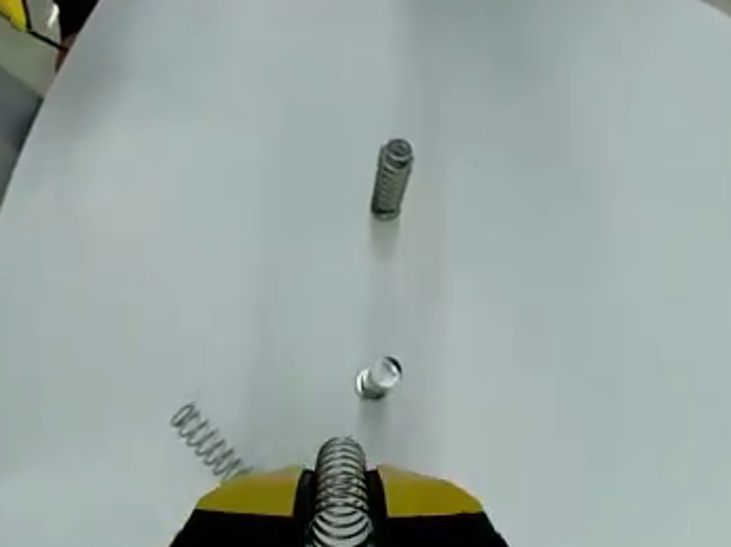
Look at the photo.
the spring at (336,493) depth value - 10.9 centimeters.
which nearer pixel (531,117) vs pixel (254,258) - Pixel (254,258).
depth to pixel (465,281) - 23.7 centimeters.
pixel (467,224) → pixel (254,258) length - 11.9 centimeters.
